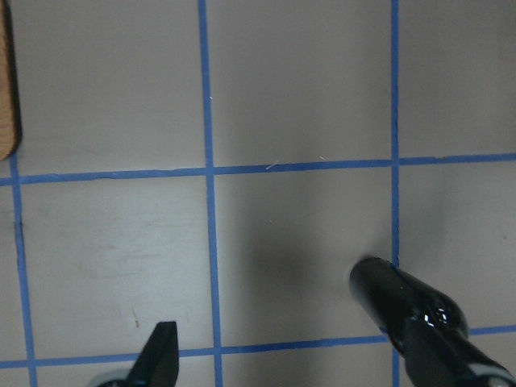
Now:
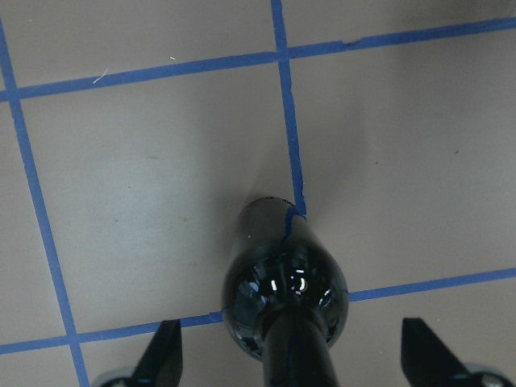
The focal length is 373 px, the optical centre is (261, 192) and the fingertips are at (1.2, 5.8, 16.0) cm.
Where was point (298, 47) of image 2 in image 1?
[406, 158]
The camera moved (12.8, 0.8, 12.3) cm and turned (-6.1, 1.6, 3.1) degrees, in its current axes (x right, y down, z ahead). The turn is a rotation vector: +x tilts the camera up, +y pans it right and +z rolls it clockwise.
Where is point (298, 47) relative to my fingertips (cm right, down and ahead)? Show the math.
In image 1: (406, 158)
Lens distortion: small
With the camera's turn undone = (406, 158) rotated by (6.1, -1.6, -3.1) degrees = (393, 110)
Shift in x = 393 - 298 = 95 px
Pixels from centre = 393 - 261 = 132 px
Depth = (focal length * move right - pixels from centre * move ahead) / shift = (373 * 12.8 - 132 * 12.3) / 95 = (4774.4 - 1623.6) / 95 = 3150.8 / 95 = 33.2 cm
Right of the camera = (x - centre x) * depth / focal length = (298 - 261) * 33.2 / 373 = 3.3 cm
Down from the camera = (y - centre y) * depth / focal length = (47 - 192) * 33.2 / 373 = -12.9 cm
From the fingertips = (right, down, depth) - fingertips = (3.3, -12.9, 33.2) - (1.2, 5.8, 16.0) = (2.1, -18.7, 17.2) cm
Between the fingers? no
